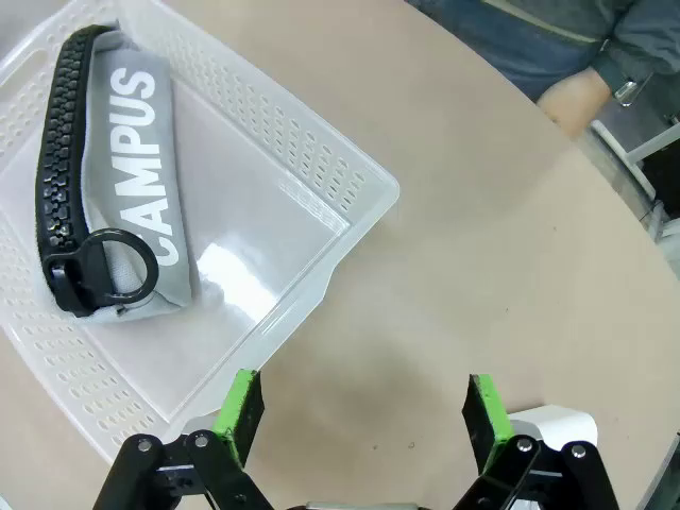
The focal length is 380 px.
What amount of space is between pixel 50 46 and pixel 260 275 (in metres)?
0.256

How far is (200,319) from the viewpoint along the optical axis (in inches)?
9.68

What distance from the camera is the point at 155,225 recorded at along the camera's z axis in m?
0.229

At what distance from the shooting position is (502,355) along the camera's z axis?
267mm

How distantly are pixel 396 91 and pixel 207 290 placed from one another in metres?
0.214

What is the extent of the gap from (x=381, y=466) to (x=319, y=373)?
0.082 m

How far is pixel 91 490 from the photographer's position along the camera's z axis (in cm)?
21.2

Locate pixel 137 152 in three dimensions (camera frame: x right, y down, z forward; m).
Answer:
(-0.140, -0.076, 0.232)

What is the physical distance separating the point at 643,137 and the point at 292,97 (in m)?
1.808

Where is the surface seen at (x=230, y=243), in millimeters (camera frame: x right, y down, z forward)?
(-76, -13, 256)

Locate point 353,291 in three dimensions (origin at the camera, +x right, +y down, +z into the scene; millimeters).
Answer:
(8, 20, 262)

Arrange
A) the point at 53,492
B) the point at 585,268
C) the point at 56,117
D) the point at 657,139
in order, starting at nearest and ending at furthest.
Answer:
the point at 56,117, the point at 53,492, the point at 585,268, the point at 657,139

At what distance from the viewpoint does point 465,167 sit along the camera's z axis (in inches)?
11.41

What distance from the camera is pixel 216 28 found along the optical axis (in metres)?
0.285

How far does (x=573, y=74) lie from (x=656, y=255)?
0.747ft

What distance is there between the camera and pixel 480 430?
0.113 m

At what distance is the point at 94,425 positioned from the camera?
16.3 centimetres

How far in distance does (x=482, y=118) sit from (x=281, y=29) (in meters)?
0.192

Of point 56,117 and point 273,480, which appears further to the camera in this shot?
point 273,480

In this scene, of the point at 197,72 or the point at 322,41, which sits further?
the point at 322,41

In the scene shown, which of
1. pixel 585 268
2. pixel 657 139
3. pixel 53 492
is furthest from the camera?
pixel 657 139

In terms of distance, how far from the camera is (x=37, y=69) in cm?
21.0
